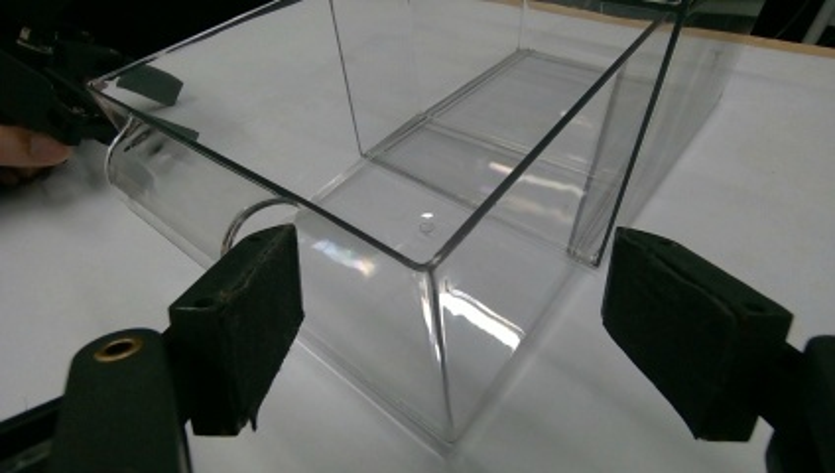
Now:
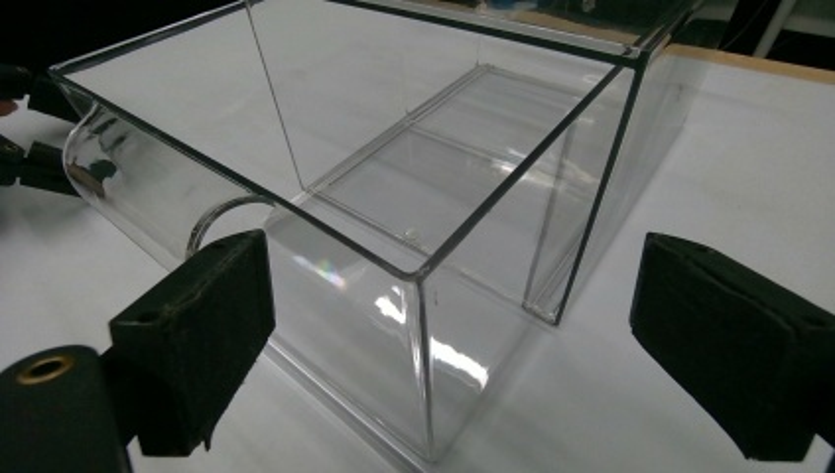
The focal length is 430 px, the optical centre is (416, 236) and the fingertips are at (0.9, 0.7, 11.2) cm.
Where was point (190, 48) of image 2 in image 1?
[259, 32]
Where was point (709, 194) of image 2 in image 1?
[743, 161]
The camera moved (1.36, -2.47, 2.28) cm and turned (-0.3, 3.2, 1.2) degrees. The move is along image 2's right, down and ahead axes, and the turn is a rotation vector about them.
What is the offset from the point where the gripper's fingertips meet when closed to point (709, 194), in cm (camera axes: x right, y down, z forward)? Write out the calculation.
Match in image 1: (743, 161)
Lens distortion: small
Corrected for the turn = (743, 161) rotated by (0.3, -3.2, -1.2) degrees = (705, 155)
Parallax in y = 155 − 194 = -39 px
Pixels from centre = 155 − 236 = -81 px
Depth = (focal length × move down − pixels from centre × move ahead) ÷ parallax = (430 × (-2.47) − (-81) × 2.28) ÷ (-39) = (-1062.1 − (-184.68)) ÷ (-39) = -877.42 ÷ (-39) = 22.5 cm
Right of the camera = (x − centre x) × depth ÷ focal length = (709 − 416) × 22.5 ÷ 430 = 15.3 cm
Down from the camera = (y − centre y) × depth ÷ focal length = (194 − 236) × 22.5 ÷ 430 = -2.2 cm
Offset = (right, down, depth) − fingertips = (15.3, -2.2, 22.5) − (0.9, 0.7, 11.2) = (14.4, -2.9, 11.3) cm
Between the fingers? no
